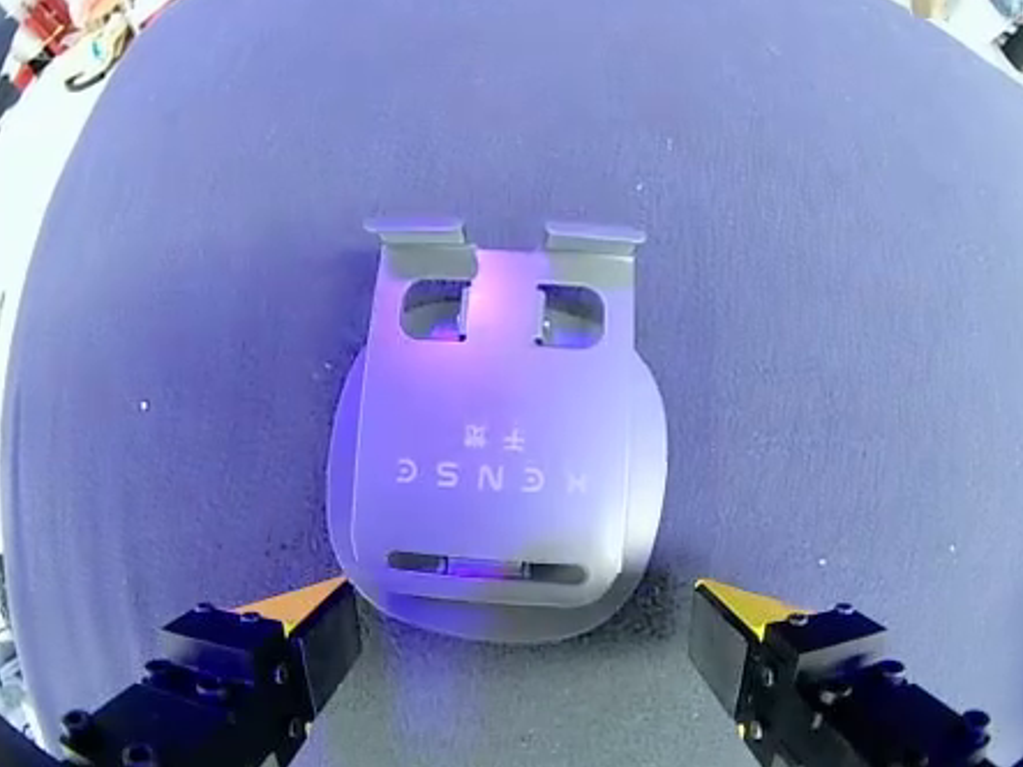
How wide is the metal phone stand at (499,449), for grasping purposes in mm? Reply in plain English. Around 83 millimeters, I'd say.
